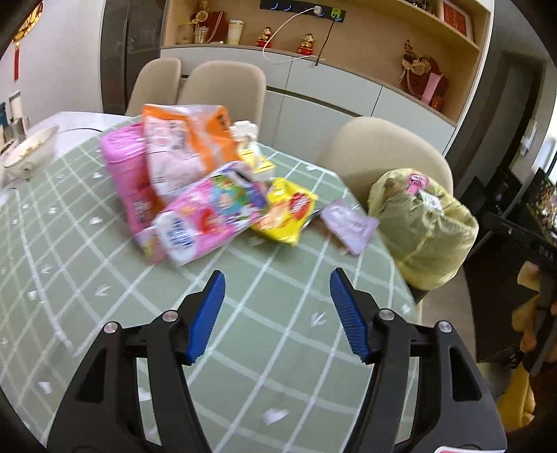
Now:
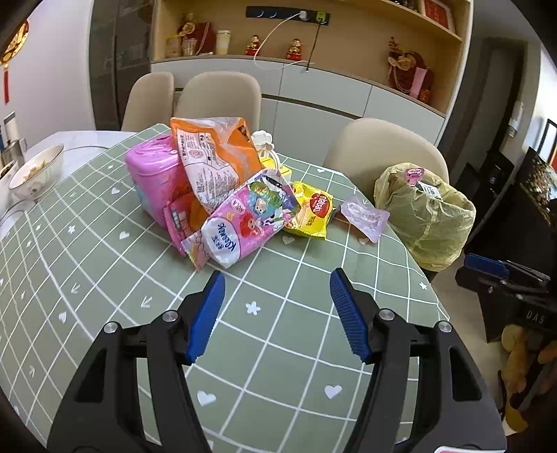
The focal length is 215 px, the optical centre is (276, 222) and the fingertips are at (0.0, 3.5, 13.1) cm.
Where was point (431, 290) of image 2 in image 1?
[416, 311]
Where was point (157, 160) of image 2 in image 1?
[123, 147]
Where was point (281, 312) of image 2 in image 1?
[234, 320]
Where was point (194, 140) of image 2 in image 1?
[164, 128]
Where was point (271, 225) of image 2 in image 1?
[234, 224]
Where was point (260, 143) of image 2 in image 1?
[241, 134]
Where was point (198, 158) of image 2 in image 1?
[164, 146]
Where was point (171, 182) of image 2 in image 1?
[138, 170]
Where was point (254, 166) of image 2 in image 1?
[227, 158]
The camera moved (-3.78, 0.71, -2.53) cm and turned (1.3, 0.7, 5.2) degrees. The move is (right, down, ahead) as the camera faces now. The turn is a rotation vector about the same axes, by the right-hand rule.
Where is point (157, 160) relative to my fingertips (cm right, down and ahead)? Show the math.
Match in image 1: (123, 147)
Lens distortion: too large to triangulate
Depth by eye ~ 19.1 cm
Right of the camera ~ -12.4 cm
Down from the camera ~ -6.4 cm
Offset = (right, down, depth) - fingertips = (-12.4, -6.4, 19.1) - (0.0, 3.5, 13.1) = (-12.4, -9.9, 6.0) cm
Between the fingers? no
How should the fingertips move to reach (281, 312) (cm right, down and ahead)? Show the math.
Match in image 1: (234, 320)
Lens distortion: too large to triangulate
Depth by eye ~ 19.6 cm
Right of the camera ~ 0.5 cm
Down from the camera ~ 8.7 cm
Offset = (right, down, depth) - fingertips = (0.5, 8.7, 19.6) - (0.0, 3.5, 13.1) = (0.5, 5.2, 6.5) cm
Between the fingers? no
